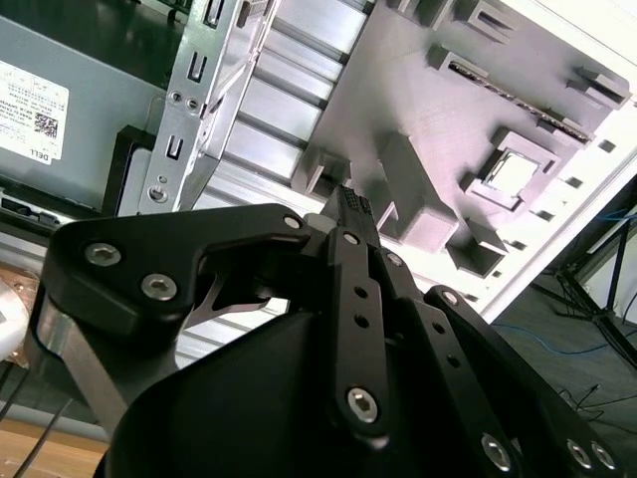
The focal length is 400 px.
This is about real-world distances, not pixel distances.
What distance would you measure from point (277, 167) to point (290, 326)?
0.295 meters

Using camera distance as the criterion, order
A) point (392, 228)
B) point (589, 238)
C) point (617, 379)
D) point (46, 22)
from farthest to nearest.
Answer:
point (617, 379), point (589, 238), point (392, 228), point (46, 22)

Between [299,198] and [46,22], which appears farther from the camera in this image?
[299,198]

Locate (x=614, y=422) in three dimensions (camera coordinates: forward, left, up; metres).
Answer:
(2.032, -1.548, -0.969)

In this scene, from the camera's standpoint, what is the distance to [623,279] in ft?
4.355

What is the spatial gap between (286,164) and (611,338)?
1149 mm

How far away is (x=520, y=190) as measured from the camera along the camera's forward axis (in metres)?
0.354

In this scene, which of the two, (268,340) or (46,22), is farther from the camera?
(46,22)

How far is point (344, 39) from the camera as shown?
30.6 centimetres

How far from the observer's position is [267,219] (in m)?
0.112

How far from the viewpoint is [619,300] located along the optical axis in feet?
4.522

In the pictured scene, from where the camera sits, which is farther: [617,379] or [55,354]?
[617,379]

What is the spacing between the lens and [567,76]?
1.027 feet

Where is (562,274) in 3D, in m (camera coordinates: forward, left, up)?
(1.324, -0.831, -0.127)

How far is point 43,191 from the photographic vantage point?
203 millimetres

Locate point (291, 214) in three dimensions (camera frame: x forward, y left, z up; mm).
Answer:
(121, 8, 7)

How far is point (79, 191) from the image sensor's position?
20.3cm

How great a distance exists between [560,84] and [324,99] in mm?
192

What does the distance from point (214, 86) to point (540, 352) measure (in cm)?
196.1

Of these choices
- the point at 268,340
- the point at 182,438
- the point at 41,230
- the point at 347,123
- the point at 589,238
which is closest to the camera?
the point at 182,438

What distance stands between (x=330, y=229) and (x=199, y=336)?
39.9cm

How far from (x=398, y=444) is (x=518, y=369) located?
4.8cm

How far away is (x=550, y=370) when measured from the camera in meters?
1.802
